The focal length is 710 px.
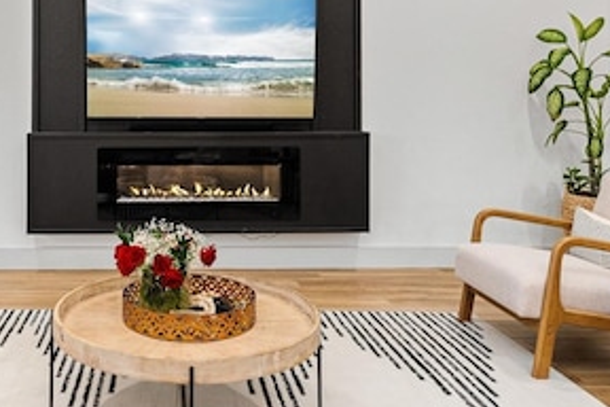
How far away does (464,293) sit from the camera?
156 inches

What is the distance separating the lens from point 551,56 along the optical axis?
4898mm

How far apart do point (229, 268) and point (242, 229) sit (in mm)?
295

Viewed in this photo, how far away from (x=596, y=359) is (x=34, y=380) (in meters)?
2.44

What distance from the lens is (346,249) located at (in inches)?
199

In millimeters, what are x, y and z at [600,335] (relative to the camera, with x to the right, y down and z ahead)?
(1380, 617, 3885)

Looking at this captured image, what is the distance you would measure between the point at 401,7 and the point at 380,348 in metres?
2.54

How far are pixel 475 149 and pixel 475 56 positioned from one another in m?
0.64

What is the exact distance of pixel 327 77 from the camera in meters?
4.89

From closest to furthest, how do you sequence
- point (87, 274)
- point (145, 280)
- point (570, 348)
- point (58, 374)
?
point (145, 280) < point (58, 374) < point (570, 348) < point (87, 274)

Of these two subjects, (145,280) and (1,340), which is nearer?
(145,280)

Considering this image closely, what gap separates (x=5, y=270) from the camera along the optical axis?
4.55m

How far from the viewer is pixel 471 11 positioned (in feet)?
16.8

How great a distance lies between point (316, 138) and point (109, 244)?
5.16ft

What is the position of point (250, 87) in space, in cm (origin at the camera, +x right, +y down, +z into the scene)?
(-36, -77, 472)

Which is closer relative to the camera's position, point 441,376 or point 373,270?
point 441,376

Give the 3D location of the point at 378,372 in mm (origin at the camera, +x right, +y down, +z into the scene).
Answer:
(279, 691, 3168)

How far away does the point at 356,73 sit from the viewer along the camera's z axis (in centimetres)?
494

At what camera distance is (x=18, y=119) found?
4515 mm

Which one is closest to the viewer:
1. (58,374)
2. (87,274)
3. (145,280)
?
(145,280)

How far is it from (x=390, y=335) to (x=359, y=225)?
1.36 metres

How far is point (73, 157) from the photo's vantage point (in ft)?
14.7

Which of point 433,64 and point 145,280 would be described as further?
point 433,64
